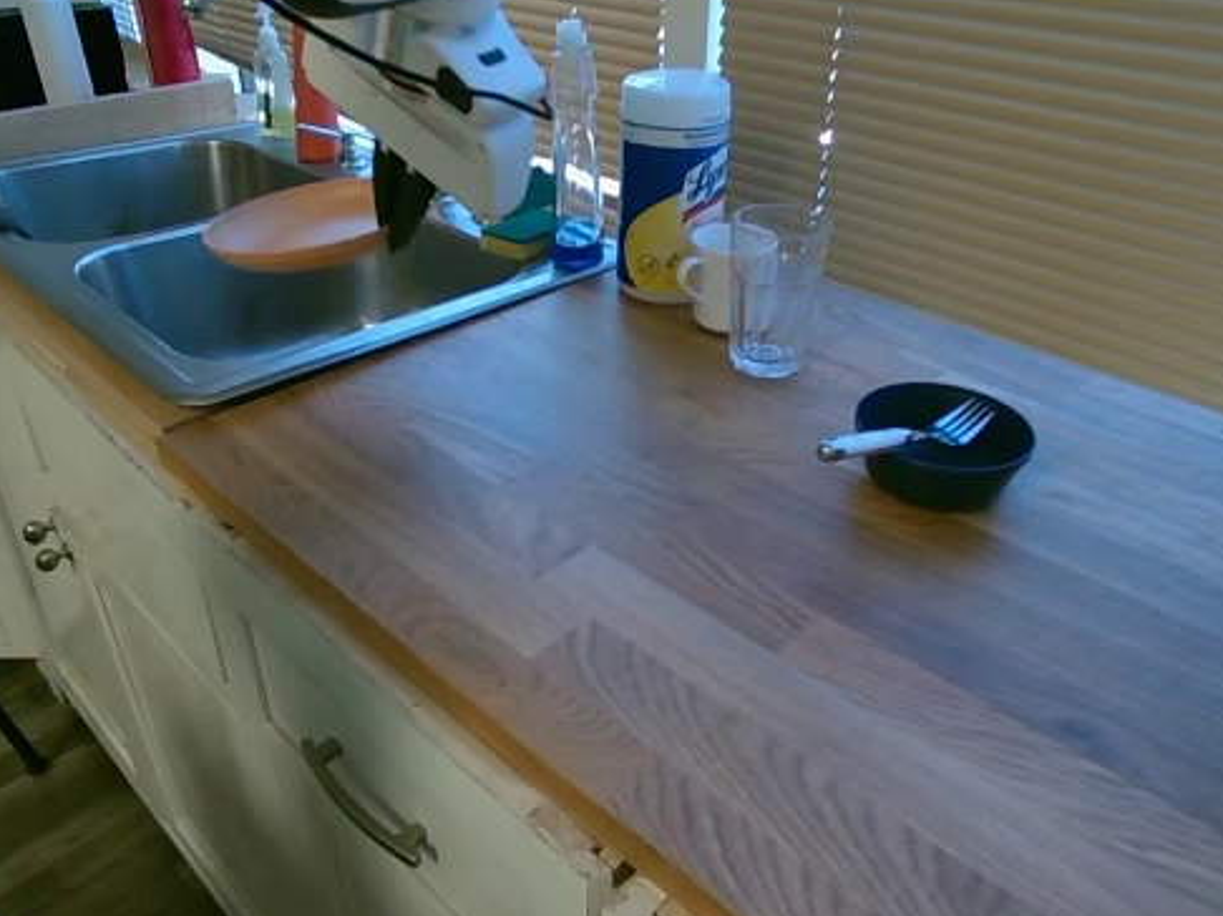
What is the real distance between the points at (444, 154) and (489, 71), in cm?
7.5
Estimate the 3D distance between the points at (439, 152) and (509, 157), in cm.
6.1
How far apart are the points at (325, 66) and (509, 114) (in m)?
0.174
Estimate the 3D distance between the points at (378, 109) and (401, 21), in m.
0.100
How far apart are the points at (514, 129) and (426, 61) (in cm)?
7.0
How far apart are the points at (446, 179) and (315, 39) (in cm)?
14.3
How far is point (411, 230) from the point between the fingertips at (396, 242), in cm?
2.1
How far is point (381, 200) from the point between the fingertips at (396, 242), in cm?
4.3
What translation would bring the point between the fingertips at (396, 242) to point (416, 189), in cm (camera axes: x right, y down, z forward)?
2.8, -2.6, -6.3
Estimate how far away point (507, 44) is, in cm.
64.9
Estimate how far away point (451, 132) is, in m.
0.672
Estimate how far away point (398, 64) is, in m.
0.635
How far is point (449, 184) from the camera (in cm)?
69.6
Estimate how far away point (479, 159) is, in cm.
66.3
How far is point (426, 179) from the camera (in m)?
0.731
